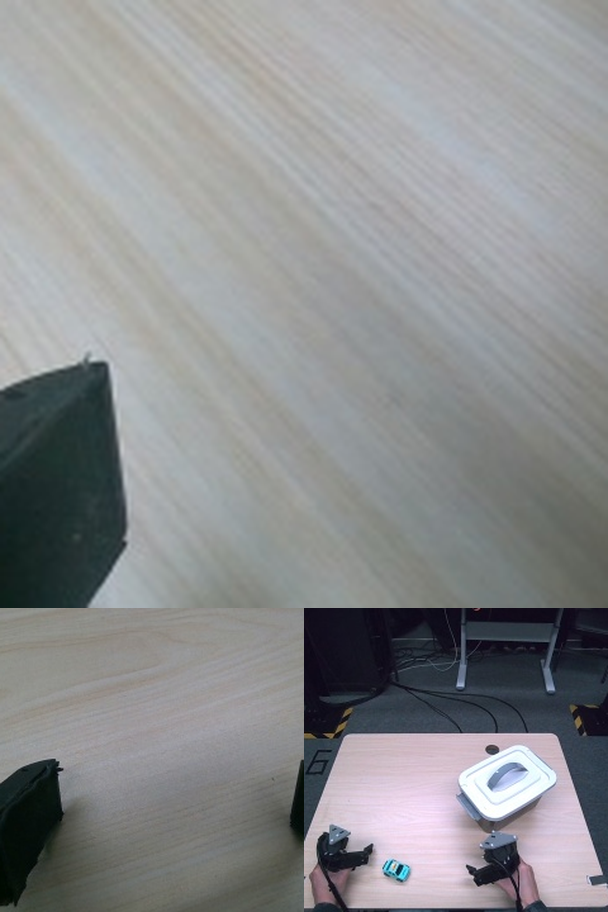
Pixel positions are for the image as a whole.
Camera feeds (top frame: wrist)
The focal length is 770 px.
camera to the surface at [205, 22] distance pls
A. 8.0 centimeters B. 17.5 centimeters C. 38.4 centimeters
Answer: B
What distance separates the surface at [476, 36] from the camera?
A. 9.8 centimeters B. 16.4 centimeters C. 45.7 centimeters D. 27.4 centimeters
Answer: B
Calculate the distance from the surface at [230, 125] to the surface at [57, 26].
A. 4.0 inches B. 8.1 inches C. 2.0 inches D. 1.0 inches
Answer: C
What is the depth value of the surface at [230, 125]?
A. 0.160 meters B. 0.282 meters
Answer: A
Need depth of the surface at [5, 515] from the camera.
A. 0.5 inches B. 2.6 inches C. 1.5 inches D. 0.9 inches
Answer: B
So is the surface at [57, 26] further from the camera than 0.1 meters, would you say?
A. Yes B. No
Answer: A
